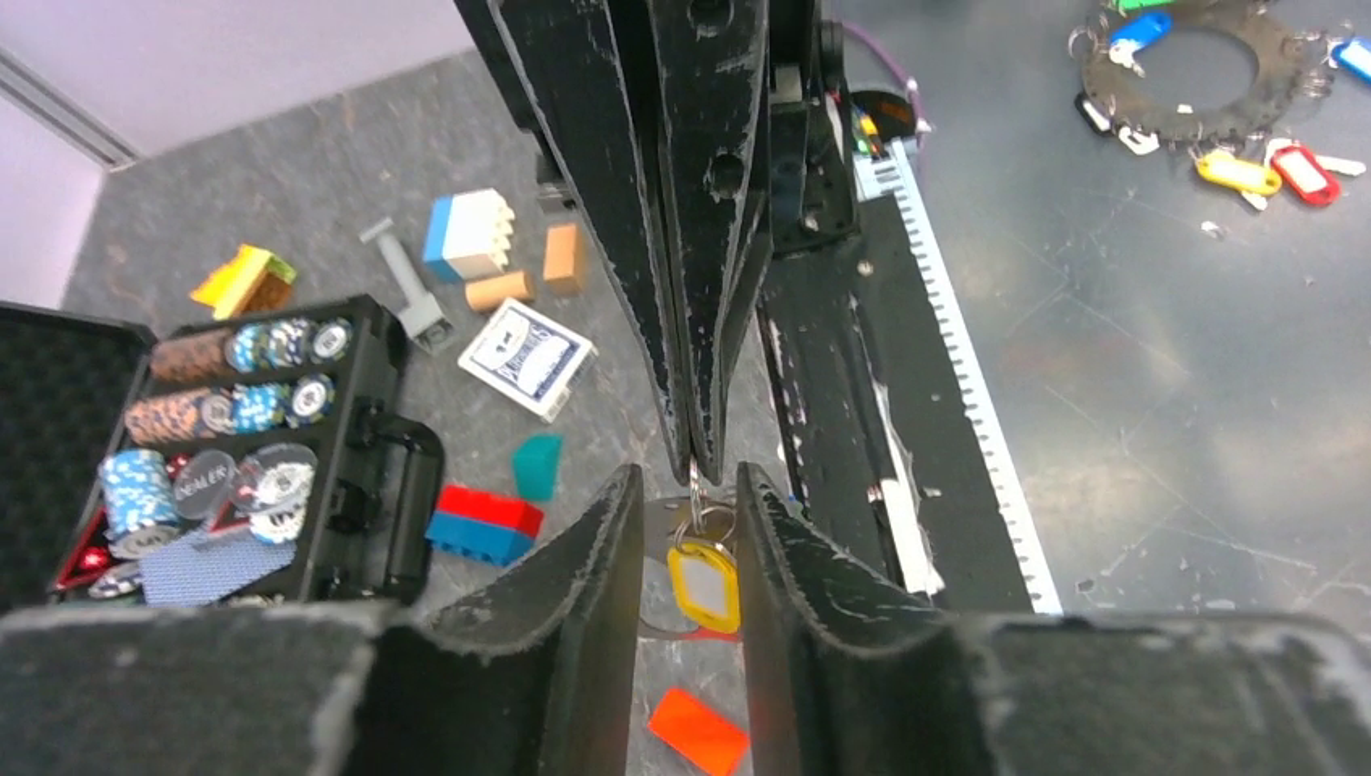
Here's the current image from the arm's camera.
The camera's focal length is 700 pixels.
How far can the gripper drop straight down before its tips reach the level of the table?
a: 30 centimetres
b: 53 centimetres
a
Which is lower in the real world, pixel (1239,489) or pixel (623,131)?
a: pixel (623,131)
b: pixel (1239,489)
b
